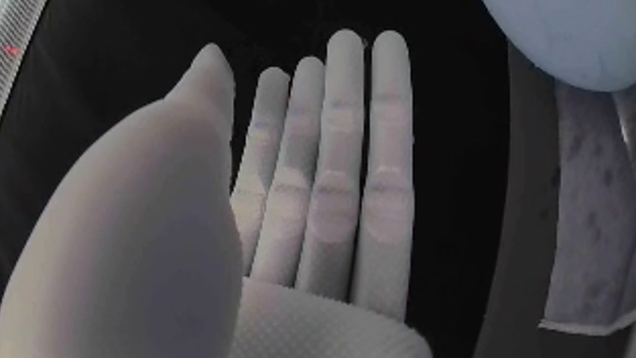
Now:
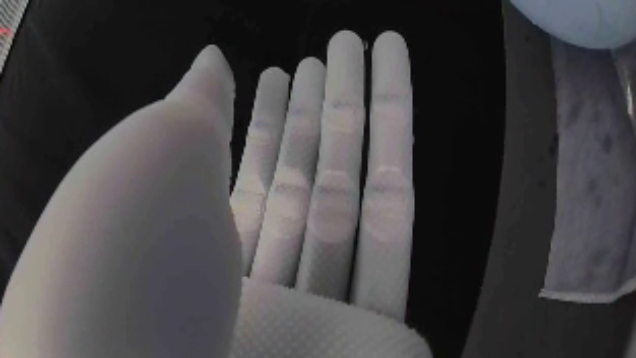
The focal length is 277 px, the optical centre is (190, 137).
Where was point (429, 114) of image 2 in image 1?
[434, 136]
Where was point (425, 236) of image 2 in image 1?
[430, 258]
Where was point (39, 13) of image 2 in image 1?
[48, 33]
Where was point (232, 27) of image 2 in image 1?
[240, 50]
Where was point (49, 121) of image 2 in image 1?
[57, 141]
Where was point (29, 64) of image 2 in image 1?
[37, 83]
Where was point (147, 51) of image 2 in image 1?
[154, 75]
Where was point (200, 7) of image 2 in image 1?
[206, 31]
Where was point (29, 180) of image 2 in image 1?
[36, 198]
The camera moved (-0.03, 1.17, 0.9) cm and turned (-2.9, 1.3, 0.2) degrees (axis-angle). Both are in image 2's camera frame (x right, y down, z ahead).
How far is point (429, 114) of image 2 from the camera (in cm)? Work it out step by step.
In image 1: (434, 136)
Lens distortion: too large to triangulate
Depth ≈ 48.3 cm
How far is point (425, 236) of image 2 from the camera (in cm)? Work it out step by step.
In image 1: (430, 258)
Lens distortion: too large to triangulate
Depth ≈ 44.6 cm
